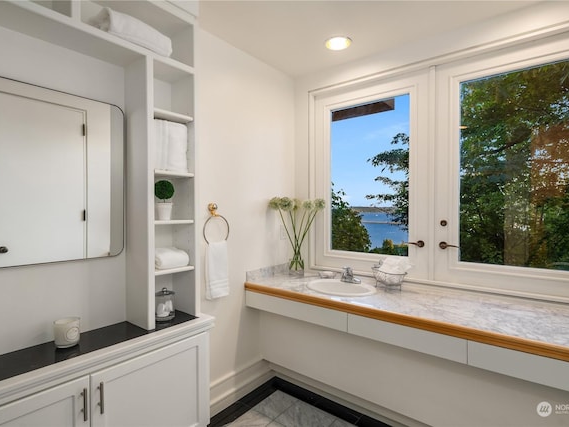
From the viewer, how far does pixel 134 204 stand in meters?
1.59

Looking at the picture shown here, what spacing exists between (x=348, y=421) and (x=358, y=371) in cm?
38

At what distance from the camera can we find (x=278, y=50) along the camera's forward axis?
2.31m

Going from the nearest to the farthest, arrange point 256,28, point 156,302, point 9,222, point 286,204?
point 9,222
point 156,302
point 256,28
point 286,204

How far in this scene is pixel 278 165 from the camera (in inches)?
105

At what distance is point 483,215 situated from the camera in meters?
2.00

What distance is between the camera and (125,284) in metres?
1.67

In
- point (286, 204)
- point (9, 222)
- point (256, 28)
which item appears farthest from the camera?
point (286, 204)

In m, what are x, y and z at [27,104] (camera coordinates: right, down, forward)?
(-1.07, -0.45, 1.35)

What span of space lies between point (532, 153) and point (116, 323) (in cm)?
248

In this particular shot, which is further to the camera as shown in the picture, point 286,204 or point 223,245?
point 286,204

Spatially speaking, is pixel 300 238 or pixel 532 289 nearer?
pixel 532 289

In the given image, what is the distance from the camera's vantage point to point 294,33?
2.08 m

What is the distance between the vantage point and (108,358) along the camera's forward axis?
131 cm

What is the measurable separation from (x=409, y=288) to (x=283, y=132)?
1.58 m

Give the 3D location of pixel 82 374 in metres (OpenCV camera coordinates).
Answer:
(-0.77, 0.62, 1.24)

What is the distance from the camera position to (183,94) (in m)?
1.78

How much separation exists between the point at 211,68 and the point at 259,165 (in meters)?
0.74

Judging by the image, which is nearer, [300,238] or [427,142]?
[427,142]

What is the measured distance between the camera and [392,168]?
240cm

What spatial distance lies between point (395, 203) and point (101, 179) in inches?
75.1

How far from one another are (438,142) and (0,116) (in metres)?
2.33

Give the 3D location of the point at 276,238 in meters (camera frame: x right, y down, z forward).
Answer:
(-0.06, 0.20, 2.63)
